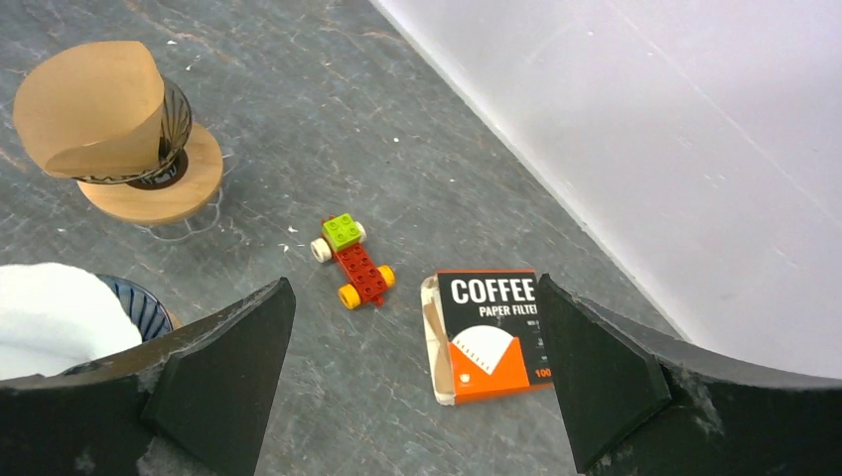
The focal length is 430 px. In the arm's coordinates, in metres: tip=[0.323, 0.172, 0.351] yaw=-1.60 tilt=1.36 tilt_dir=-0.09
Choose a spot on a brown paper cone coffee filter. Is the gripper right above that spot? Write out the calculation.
Brown paper cone coffee filter: pixel (88, 99)
Where the gripper would land: (318, 398)
Gap right in the image: about -0.208 m
Gap up in the image: about 0.188 m
Image right, in the arm's axes = (cos(yaw), sin(yaw)) = (cos(-1.60), sin(-1.60)) = (-0.029, -1.000)
Image up, in the arm's axes = (-sin(yaw), cos(yaw)) = (1.000, -0.029)
Move = gap right * image right + gap up * image up = -0.208 * (-0.029, -1.000) + 0.188 * (1.000, -0.029) = (0.194, 0.203) m
New position = tip + move = (0.323, 0.172) + (0.194, 0.203) = (0.517, 0.375) m
Distance to move = sqrt(0.194^2 + 0.203^2) = 0.281 m
Lined up (within 0.02 m)? 0.281 >= 0.02, so no
